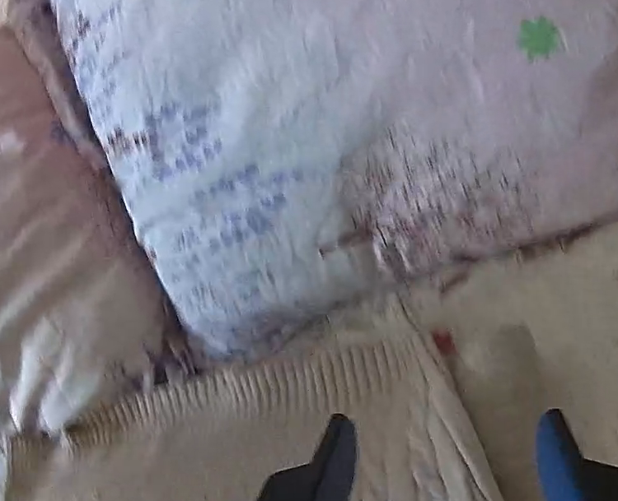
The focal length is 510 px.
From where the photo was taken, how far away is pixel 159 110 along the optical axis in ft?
0.986

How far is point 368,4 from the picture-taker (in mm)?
238

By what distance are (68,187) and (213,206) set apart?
0.137 meters

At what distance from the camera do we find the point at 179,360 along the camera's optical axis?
386 mm

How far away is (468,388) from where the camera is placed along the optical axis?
0.785 feet

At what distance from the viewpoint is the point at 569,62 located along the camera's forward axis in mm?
223

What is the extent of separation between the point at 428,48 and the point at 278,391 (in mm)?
217

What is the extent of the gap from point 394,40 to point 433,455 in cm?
20.6

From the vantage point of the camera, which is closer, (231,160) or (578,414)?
(578,414)

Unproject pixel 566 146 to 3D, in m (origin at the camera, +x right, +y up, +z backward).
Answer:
(0.135, 0.059, -0.243)

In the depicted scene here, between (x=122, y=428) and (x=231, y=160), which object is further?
(x=122, y=428)

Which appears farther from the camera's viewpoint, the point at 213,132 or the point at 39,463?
the point at 39,463

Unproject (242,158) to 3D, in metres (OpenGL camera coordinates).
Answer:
(-0.040, 0.053, -0.293)

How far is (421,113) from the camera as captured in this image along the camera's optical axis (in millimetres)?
255

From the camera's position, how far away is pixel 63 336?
36.4 centimetres

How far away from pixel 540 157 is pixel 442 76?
0.069 meters

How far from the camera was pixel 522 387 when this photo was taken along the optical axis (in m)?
0.220

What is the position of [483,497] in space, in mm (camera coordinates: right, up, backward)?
(70, -105, -187)

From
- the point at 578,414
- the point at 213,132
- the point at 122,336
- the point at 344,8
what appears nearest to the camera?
the point at 578,414

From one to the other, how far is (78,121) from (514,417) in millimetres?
353

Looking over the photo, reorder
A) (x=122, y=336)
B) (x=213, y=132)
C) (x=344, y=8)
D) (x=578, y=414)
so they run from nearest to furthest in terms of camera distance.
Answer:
(x=578, y=414), (x=344, y=8), (x=213, y=132), (x=122, y=336)

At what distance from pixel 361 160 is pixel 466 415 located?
5.78 inches

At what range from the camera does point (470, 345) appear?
0.262m
